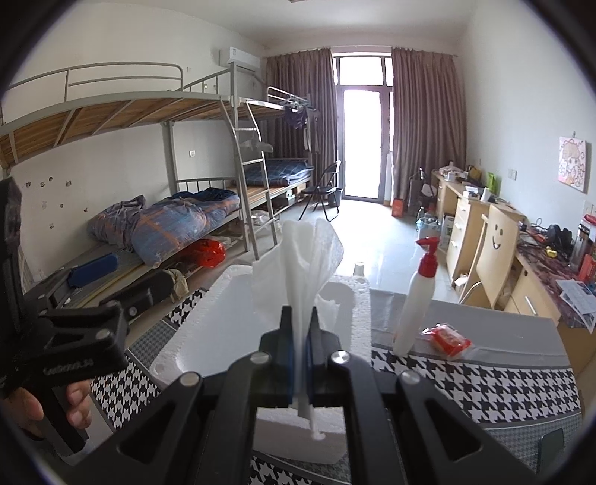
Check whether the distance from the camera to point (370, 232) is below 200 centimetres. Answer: No
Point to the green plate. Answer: Not in frame
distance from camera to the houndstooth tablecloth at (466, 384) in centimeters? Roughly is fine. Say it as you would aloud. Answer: Twenty-four centimetres
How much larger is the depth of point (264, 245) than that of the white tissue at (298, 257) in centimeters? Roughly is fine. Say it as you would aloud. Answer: Two hundred twenty-two centimetres
